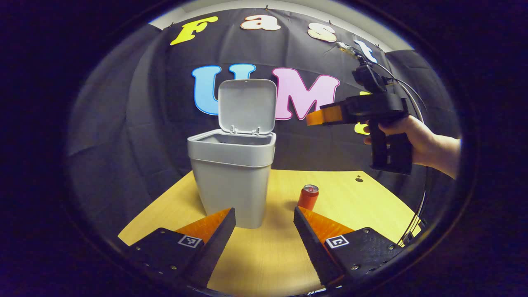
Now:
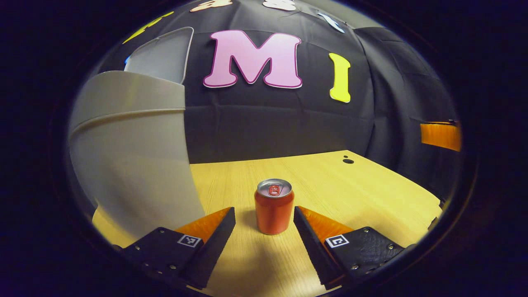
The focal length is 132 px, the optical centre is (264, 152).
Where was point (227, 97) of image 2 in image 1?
[284, 127]
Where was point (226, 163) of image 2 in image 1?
[274, 170]
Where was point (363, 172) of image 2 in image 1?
[367, 189]
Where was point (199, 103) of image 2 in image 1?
hidden
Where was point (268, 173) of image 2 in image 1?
[303, 181]
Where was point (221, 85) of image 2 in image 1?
[281, 118]
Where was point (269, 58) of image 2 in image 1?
[315, 100]
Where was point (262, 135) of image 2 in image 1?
[303, 155]
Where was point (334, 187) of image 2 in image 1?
[342, 196]
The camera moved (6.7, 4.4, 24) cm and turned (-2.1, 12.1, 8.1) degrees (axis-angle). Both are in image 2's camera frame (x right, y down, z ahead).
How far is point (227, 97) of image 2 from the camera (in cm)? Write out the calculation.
In image 1: (284, 127)
Lens distortion: too large to triangulate
Estimated depth ≈ 40.2 cm
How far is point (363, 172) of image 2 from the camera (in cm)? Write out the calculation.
In image 1: (367, 189)
Lens distortion: too large to triangulate
Estimated depth ≈ 42.3 cm
